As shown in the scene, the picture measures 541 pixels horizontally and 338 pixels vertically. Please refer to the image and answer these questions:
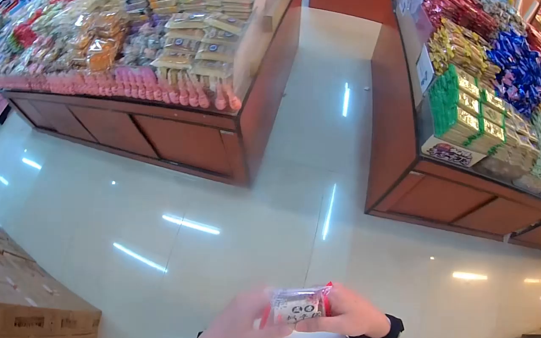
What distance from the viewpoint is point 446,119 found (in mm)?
778

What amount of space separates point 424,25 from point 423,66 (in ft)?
0.850

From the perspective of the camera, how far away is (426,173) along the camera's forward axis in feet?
3.378

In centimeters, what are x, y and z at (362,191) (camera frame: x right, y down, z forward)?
(62.2, 15.1, 168.9)

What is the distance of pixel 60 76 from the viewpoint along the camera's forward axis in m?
0.994

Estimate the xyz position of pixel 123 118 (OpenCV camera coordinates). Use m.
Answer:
(-0.867, -0.305, 1.350)

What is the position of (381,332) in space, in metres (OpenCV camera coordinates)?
(0.149, 0.214, 0.269)

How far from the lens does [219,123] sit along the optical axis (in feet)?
3.485

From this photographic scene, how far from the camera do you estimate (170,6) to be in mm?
848

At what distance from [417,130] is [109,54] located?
4.438 ft

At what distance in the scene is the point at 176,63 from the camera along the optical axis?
82.7 cm

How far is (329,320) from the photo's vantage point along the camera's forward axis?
26.0 cm

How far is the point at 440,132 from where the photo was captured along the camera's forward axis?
80.2 cm

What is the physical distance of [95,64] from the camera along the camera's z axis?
898mm

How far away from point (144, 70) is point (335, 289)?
981 mm
